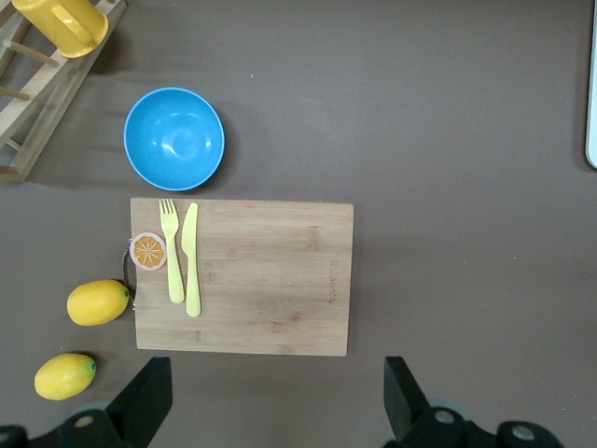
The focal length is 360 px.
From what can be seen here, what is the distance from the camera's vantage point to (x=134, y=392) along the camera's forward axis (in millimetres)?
120

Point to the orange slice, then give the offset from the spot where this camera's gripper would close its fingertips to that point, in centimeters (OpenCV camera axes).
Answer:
(147, 252), offset (-21.8, -2.6, 37.3)

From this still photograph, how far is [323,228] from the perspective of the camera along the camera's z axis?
1.751 feet

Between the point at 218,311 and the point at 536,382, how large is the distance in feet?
1.71

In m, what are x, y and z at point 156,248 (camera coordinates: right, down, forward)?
(-0.216, 0.031, 0.536)

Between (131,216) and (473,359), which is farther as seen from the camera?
(473,359)

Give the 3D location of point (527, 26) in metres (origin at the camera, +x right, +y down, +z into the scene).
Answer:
(0.319, -0.284, 0.506)

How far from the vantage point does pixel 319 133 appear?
20.78 inches

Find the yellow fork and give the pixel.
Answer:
[173,252]

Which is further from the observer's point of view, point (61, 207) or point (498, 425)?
point (498, 425)

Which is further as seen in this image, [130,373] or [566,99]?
[130,373]

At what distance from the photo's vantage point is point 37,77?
468 millimetres

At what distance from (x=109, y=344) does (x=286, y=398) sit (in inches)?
11.72

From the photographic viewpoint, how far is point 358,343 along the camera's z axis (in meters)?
0.57

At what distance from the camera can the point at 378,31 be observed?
508 millimetres

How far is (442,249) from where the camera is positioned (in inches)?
21.64

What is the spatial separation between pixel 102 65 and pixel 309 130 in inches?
12.34

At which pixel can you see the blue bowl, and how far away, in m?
(174, 138), 0.517 m

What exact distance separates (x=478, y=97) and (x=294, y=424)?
1.910ft

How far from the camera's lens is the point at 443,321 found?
566mm
